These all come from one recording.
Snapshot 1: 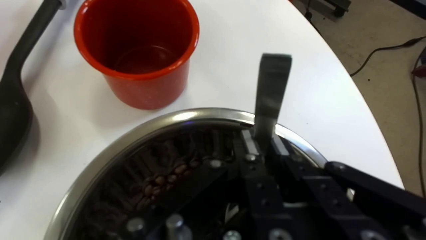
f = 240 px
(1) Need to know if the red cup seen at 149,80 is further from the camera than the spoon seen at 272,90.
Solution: yes
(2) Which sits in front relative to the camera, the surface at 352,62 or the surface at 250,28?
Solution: the surface at 250,28
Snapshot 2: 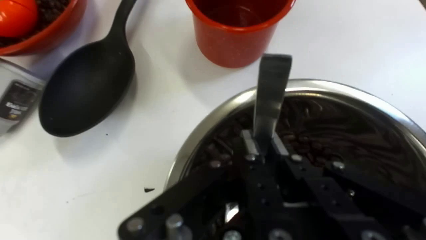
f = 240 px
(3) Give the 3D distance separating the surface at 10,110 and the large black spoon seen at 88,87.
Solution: 3.0 inches
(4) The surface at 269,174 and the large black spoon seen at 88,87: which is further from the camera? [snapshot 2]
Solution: the large black spoon seen at 88,87
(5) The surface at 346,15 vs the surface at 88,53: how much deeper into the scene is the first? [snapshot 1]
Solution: 49.7 inches
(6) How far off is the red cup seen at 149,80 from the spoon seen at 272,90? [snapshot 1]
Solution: 3.5 inches
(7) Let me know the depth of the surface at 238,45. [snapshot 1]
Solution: 11.4 inches
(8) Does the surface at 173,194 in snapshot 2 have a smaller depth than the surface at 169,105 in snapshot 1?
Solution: yes
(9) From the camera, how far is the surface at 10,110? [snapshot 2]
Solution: 9.2 inches
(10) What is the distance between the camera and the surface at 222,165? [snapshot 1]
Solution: 4.7 inches
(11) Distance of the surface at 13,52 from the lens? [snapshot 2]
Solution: 8.4 inches
